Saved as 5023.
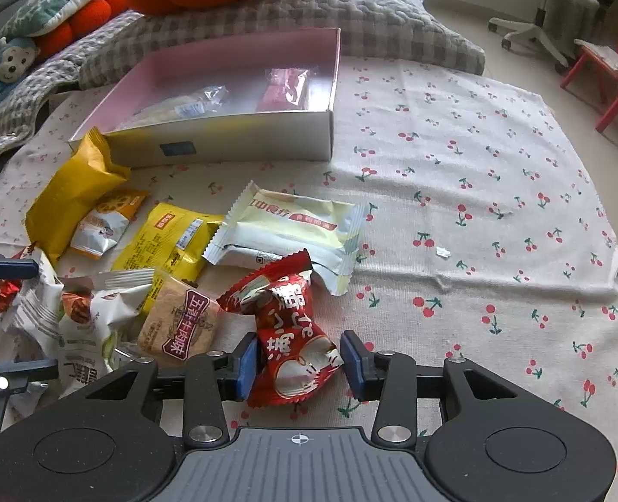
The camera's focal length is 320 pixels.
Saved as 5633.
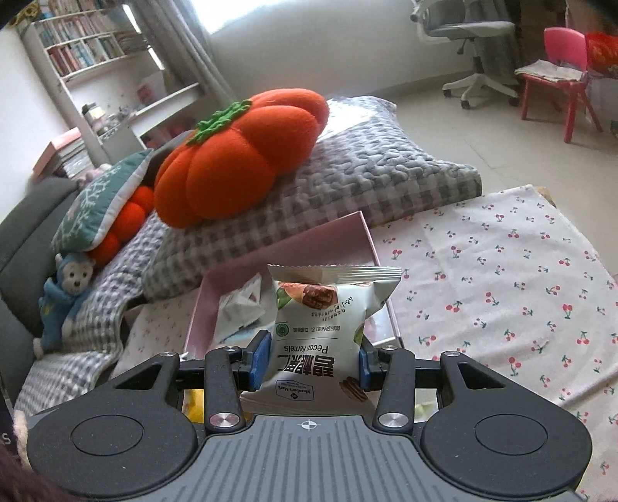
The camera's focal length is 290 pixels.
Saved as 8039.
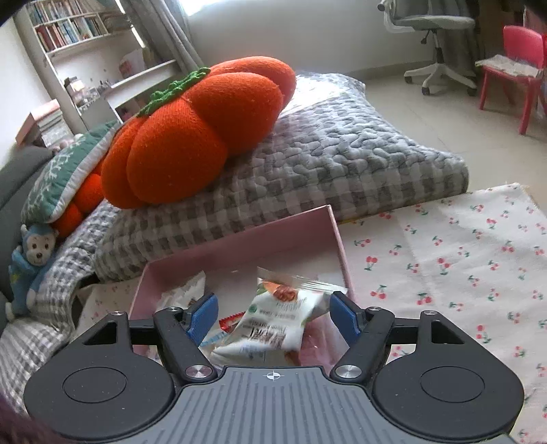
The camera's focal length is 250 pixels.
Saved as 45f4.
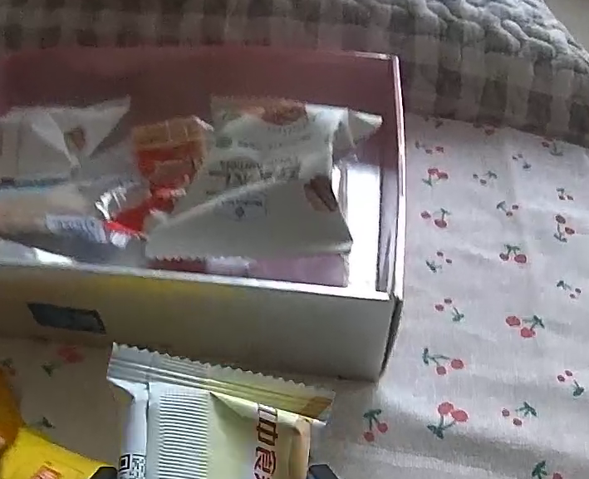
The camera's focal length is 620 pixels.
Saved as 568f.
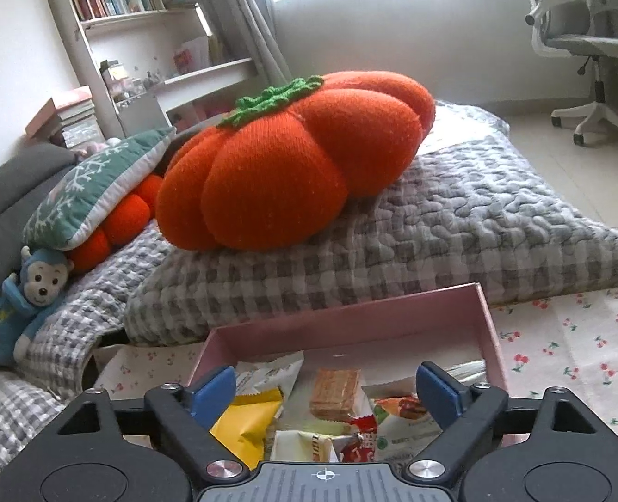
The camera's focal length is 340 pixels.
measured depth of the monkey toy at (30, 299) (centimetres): 50.7
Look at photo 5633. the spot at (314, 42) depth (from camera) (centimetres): 160.2
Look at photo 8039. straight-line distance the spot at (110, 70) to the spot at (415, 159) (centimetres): 222.1
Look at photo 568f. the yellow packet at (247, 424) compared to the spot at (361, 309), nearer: yellow packet at (247, 424)
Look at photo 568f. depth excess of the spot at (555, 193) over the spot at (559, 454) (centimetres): 25.6
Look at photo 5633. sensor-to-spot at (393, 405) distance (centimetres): 6.2
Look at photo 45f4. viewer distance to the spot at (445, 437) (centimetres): 21.6
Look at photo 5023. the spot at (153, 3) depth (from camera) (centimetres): 33.5
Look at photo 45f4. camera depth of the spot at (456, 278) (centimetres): 28.4
